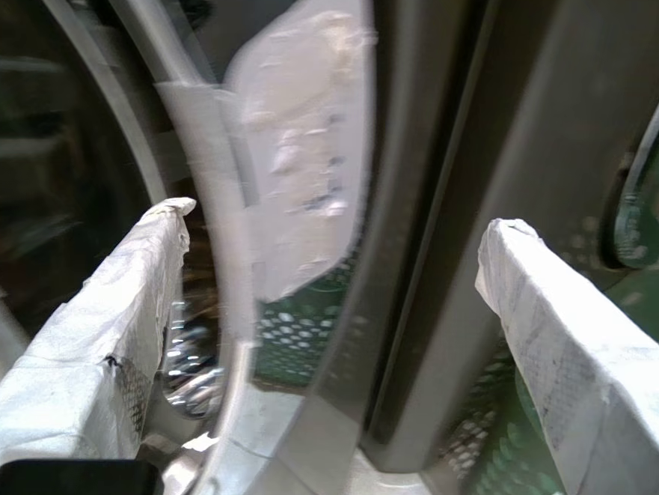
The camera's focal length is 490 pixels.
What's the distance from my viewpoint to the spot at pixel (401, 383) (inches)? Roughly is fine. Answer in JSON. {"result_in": 17}
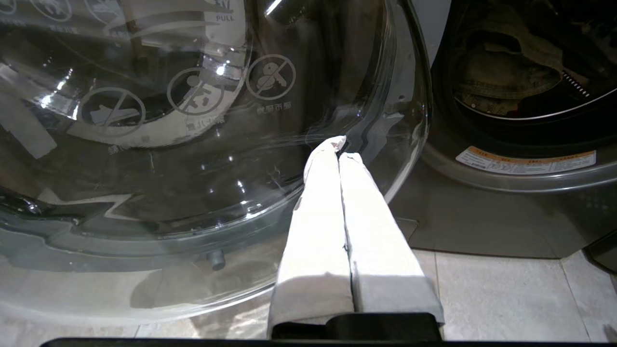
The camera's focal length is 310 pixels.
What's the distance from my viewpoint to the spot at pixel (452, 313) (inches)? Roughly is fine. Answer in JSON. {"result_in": 28}
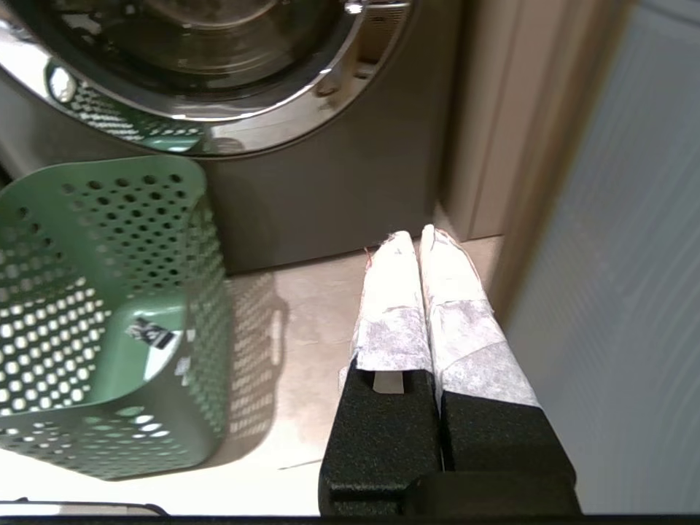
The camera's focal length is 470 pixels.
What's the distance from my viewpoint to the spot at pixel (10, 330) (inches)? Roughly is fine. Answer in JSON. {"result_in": 25}
